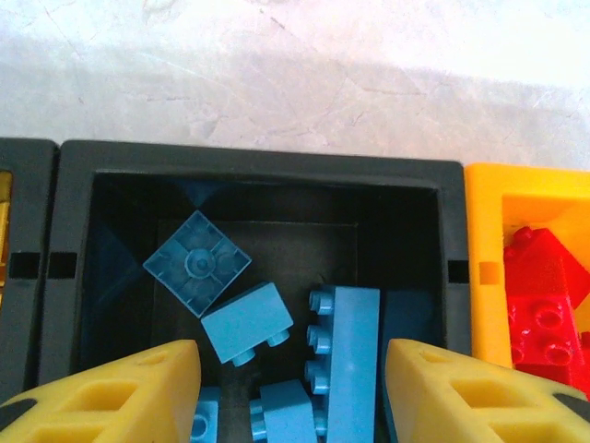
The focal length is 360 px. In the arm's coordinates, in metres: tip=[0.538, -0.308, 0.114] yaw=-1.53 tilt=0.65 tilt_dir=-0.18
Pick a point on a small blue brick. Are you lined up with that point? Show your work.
Small blue brick: at (201, 429)
Spot straight below the gripper: (270, 335)
Offset right in the image ≈ -0.025 m
Offset up in the image ≈ -0.035 m
Image right, in the arm's axes = (cos(yaw), sin(yaw)) = (cos(-1.53), sin(-1.53)) = (0.041, -0.999)
Image up, in the arm's axes = (-sin(yaw), cos(yaw)) = (0.999, 0.041)
Move = offset right × image right + offset up × image up = -0.025 × (0.041, -0.999) + (-0.035) × (0.999, 0.041) = (-0.036, 0.024) m
New position = tip + move = (0.538, -0.308) + (-0.036, 0.024) = (0.502, -0.284) m
Length of the move = √((-0.036)² + 0.024²) = 0.043 m
Lined up (within 0.02 m)? 0.043 ≥ 0.02, so no
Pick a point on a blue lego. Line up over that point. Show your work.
Blue lego: at (197, 262)
Spot straight below the gripper: (270, 335)
Offset right in the image ≈ -0.030 m
Offset up in the image ≈ 0.029 m
Image right, in the arm's axes = (cos(yaw), sin(yaw)) = (cos(-1.53), sin(-1.53)) = (0.041, -0.999)
Image up, in the arm's axes = (-sin(yaw), cos(yaw)) = (0.999, 0.041)
Move = offset right × image right + offset up × image up = -0.030 × (0.041, -0.999) + 0.029 × (0.999, 0.041) = (0.028, 0.031) m
New position = tip + move = (0.538, -0.308) + (0.028, 0.031) = (0.566, -0.277) m
Length of the move = √(0.028² + 0.031²) = 0.042 m
Lined up before moving (within 0.02 m)? 0.042 ≥ 0.02, so no
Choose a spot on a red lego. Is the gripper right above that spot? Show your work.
Red lego: at (539, 267)
Spot straight below the gripper: (270, 335)
Offset right in the image ≈ 0.133 m
Offset up in the image ≈ 0.028 m
Image right, in the arm's axes = (cos(yaw), sin(yaw)) = (cos(-1.53), sin(-1.53)) = (0.041, -0.999)
Image up, in the arm's axes = (-sin(yaw), cos(yaw)) = (0.999, 0.041)
Move = offset right × image right + offset up × image up = 0.133 × (0.041, -0.999) + 0.028 × (0.999, 0.041) = (0.033, -0.132) m
New position = tip + move = (0.538, -0.308) + (0.033, -0.132) = (0.571, -0.440) m
Length of the move = √(0.033² + (-0.132)²) = 0.136 m
Lined up (within 0.02 m)? 0.136 ≥ 0.02, so no
